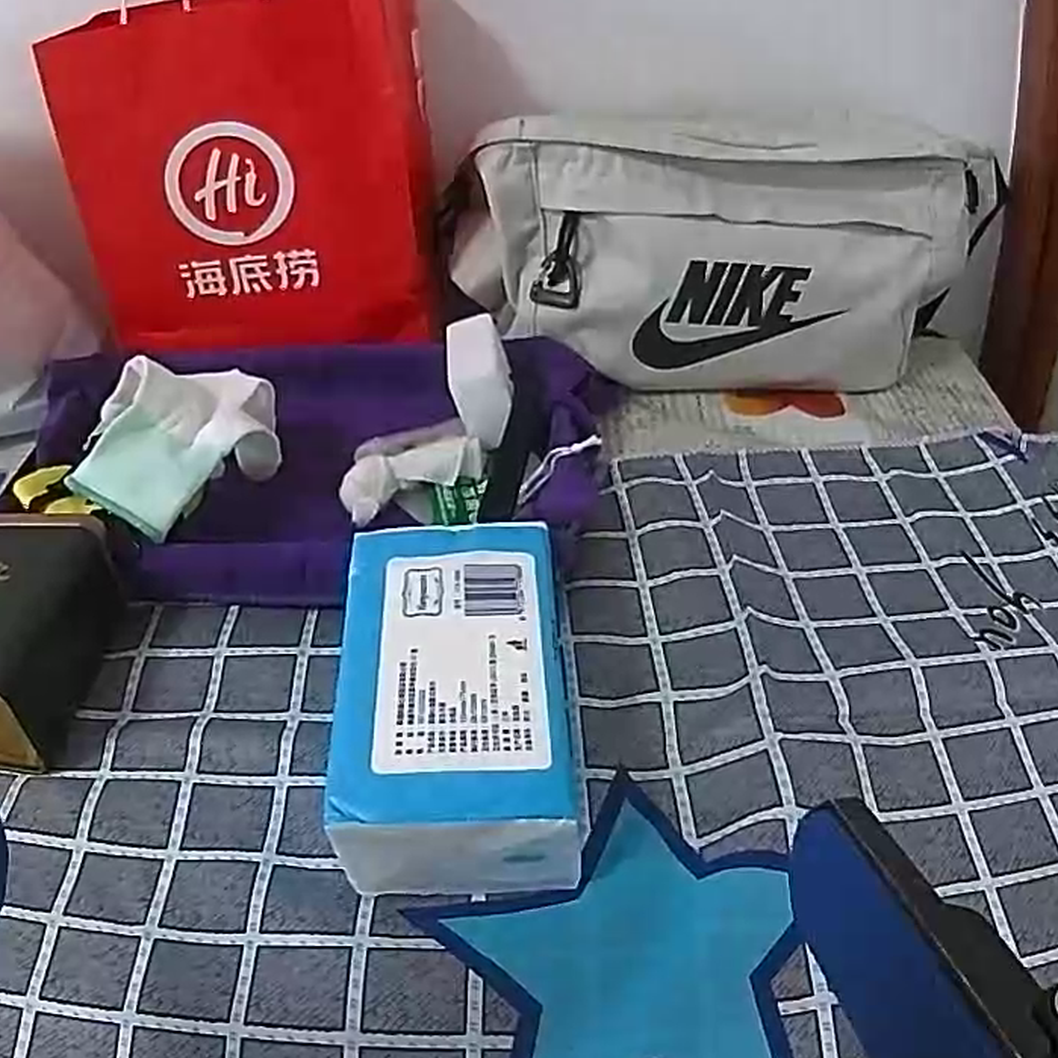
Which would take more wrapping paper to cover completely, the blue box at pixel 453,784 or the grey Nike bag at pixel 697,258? the grey Nike bag
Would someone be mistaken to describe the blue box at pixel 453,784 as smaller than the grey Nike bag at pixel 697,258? no
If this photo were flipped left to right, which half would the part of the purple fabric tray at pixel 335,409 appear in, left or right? right
